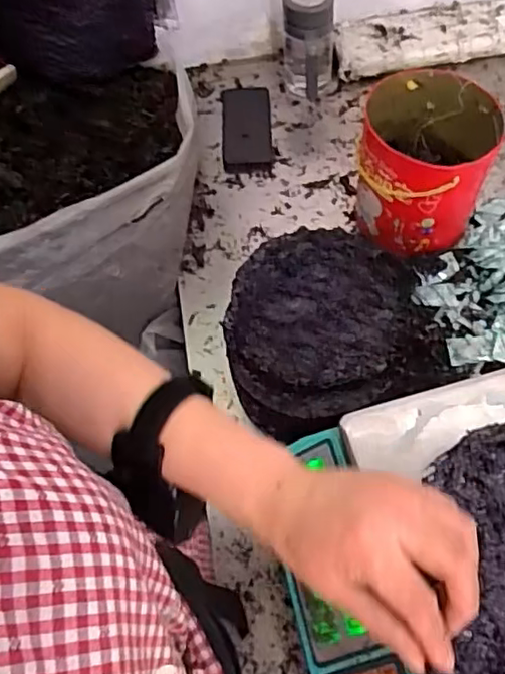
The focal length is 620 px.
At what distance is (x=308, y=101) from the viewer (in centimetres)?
96.6

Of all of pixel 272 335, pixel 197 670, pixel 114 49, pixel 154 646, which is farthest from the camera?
pixel 114 49

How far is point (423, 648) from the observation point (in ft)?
1.062

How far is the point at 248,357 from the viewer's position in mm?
685

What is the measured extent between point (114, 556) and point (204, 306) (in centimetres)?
57.3

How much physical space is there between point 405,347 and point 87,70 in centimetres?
54.3

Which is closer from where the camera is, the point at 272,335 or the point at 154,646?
the point at 154,646

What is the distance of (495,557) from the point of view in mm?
364

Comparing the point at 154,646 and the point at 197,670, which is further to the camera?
the point at 197,670

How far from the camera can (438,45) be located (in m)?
0.959

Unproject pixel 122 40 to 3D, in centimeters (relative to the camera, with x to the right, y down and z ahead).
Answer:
(-16.3, -38.4, 79.3)

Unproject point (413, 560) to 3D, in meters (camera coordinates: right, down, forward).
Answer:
(0.084, 0.114, 0.321)

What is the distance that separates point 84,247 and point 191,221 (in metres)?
0.194

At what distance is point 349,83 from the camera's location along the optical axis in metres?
0.982

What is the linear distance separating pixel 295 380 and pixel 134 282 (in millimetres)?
265

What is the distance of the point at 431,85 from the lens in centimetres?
75.5

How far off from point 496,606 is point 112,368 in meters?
0.273

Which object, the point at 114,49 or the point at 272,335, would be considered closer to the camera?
the point at 272,335

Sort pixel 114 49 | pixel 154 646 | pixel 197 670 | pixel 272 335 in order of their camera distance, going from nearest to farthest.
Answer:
1. pixel 154 646
2. pixel 197 670
3. pixel 272 335
4. pixel 114 49

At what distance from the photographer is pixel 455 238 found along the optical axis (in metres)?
0.824

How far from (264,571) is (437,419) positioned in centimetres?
26.1

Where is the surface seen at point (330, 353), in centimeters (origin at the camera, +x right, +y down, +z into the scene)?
(8.9, 1.5, 67.7)

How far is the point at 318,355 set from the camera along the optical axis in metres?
0.677
